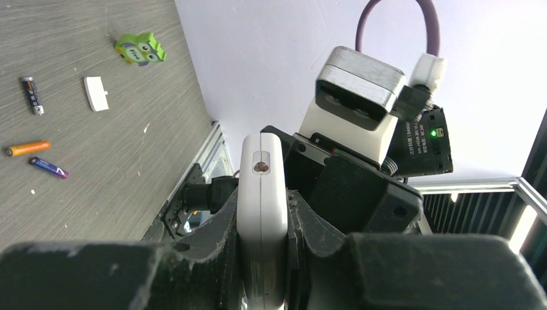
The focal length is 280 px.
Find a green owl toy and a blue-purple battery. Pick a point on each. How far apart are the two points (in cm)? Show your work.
Green owl toy: pixel (139, 48), depth ≈ 45.5 cm
Blue-purple battery: pixel (37, 161), depth ≈ 31.7 cm
Gap in the image plane ≈ 19.0 cm
Depth gap = 45.5 - 31.7 = 13.8 cm
Straight-line distance = √(gap in the image plane² + depth gap²) = √(19.0² + 13.8²) = 23.5 cm
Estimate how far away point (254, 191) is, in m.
0.095
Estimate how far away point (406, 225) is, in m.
0.159
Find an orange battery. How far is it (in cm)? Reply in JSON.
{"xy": [14, 151], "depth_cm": 29.3}
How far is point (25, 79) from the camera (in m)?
0.311
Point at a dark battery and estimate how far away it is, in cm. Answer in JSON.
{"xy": [29, 85], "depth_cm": 31.4}
